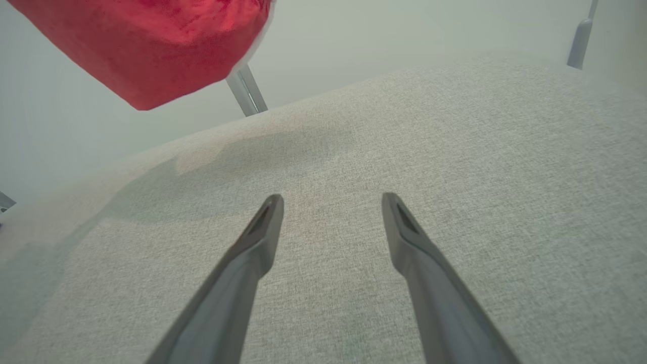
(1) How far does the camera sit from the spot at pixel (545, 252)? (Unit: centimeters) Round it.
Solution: Close to 14 cm.
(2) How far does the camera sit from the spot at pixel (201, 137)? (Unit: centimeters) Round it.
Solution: Close to 41 cm.
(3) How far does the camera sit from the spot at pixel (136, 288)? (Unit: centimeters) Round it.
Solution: Close to 20 cm.
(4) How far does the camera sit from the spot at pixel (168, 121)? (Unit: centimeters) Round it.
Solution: Close to 74 cm.
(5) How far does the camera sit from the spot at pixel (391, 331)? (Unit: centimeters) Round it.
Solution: Close to 14 cm.
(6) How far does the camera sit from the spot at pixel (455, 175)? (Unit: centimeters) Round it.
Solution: Close to 20 cm.
